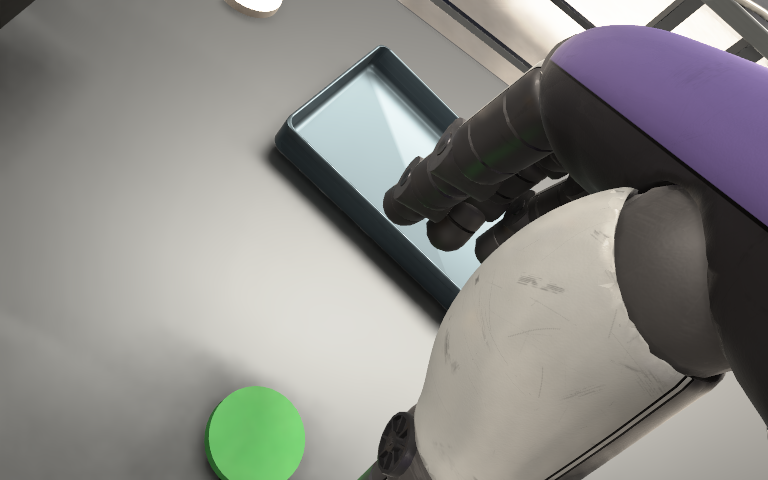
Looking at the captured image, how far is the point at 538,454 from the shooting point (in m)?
0.139

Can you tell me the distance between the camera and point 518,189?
0.323 metres

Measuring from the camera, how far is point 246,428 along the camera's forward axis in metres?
0.379

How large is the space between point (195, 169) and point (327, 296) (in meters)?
0.128

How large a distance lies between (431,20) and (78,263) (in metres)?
1.900

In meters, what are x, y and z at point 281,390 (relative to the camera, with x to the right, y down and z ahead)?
(-0.065, 0.096, 0.410)

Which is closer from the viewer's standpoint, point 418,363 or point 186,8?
point 418,363

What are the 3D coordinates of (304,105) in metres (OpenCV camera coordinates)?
(-0.061, -0.103, 0.493)

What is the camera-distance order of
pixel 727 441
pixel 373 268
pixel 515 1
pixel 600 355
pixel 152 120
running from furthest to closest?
pixel 515 1, pixel 727 441, pixel 373 268, pixel 152 120, pixel 600 355

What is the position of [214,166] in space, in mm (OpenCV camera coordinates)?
(-121, -52, 461)

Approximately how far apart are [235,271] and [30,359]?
132 mm

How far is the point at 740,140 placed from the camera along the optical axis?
0.116 m

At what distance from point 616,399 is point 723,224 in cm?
4.0

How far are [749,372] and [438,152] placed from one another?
0.193 meters

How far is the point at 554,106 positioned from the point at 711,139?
65 millimetres

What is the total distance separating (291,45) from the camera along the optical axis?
1.839ft

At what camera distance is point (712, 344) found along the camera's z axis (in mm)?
117

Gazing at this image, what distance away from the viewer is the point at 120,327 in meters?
0.375

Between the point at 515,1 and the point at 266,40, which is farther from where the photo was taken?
the point at 515,1

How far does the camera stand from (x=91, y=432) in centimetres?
34.2

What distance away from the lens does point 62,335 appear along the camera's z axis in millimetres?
356

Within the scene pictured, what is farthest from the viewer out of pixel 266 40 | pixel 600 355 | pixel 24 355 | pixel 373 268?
pixel 266 40
